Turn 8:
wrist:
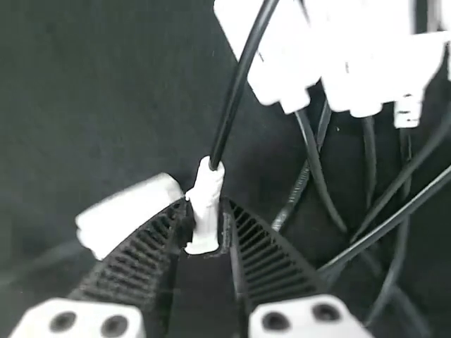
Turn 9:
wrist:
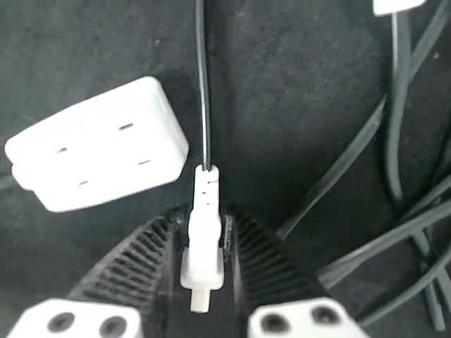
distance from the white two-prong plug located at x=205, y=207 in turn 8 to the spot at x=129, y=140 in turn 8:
6.5 centimeters
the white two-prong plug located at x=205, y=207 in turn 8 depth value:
12.5 centimeters
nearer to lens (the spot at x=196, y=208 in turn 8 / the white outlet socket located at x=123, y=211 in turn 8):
The spot at x=196, y=208 in turn 8
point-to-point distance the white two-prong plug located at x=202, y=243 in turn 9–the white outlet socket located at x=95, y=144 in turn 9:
4.9 centimeters
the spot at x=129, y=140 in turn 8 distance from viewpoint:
16.6 centimeters
